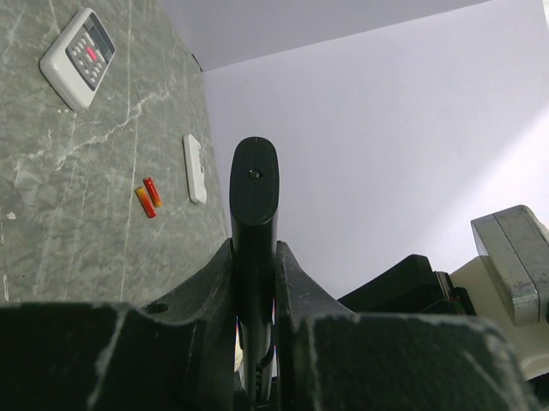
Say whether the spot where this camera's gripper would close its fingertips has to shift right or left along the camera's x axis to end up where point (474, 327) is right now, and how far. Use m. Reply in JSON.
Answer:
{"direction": "right", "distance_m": 0.026}

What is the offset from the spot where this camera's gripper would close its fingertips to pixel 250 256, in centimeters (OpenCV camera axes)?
(-0.1, -0.4, -5.2)

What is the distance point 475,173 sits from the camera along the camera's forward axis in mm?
804

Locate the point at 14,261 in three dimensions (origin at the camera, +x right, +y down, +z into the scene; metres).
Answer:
(-0.184, 0.038, 0.235)

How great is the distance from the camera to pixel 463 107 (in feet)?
2.700

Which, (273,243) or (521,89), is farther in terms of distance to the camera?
(521,89)

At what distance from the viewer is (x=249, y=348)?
14.1 centimetres

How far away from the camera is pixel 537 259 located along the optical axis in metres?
0.132

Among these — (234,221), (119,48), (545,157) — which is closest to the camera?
(234,221)

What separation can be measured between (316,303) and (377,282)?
13.4 centimetres

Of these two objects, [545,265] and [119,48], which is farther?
[119,48]

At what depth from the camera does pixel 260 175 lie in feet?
0.321

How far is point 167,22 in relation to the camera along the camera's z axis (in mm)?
687

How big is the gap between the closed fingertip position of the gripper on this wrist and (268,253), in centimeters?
5.1

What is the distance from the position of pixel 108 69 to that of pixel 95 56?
0.059 meters

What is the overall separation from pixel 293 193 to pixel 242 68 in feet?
1.230

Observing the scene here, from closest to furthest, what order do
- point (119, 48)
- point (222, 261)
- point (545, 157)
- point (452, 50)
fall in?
point (222, 261) → point (119, 48) → point (545, 157) → point (452, 50)

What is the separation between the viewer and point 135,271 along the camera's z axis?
15.19 inches

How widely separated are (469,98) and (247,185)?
3.014 ft

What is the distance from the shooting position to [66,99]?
0.319 meters

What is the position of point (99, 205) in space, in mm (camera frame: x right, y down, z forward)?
(-179, -3, 343)

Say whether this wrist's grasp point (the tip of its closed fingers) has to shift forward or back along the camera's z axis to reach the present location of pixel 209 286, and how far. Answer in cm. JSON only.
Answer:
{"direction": "back", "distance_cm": 5.8}

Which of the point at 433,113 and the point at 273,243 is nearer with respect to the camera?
the point at 273,243

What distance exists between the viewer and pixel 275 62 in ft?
2.946

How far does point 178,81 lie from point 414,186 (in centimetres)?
59.2

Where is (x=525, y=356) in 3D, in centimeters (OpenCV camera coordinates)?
(11.4, 6.8, 15.0)

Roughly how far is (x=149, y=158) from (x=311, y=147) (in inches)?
18.73
